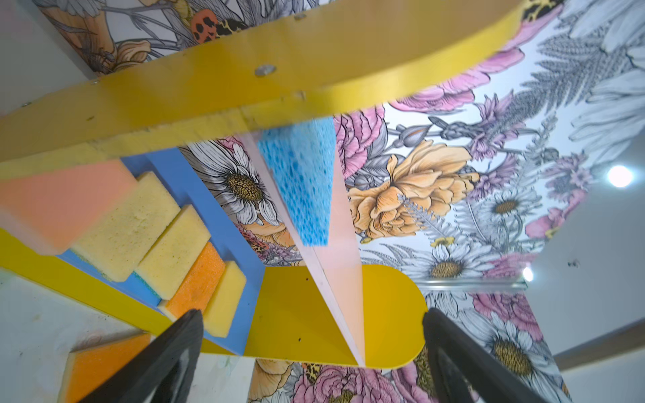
Input: In the frame, is the orange sponge located at (x=196, y=290) to the right or to the left of the blue sponge located at (x=299, y=147)? Format: JSON
Output: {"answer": "left"}
Input: What vertical direction in the picture is the yellow sponge located at (x=225, y=300) from the blue sponge located at (x=299, y=147), up or down? Format: JSON
Output: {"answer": "down"}
Input: On the screen, to get to the orange sponge located at (x=196, y=290), which vertical direction does the blue sponge located at (x=299, y=147) need to take? Format: JSON
Output: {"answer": "down"}
Input: Does the orange sponge located at (x=196, y=290) lie closer to the camera than the blue sponge located at (x=299, y=147), or farther from it? Format: JSON
Output: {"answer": "farther"}
Input: which way from the yellow sponge located at (x=225, y=300) is the gripper in the image, left or right? Format: JSON
Output: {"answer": "right"}
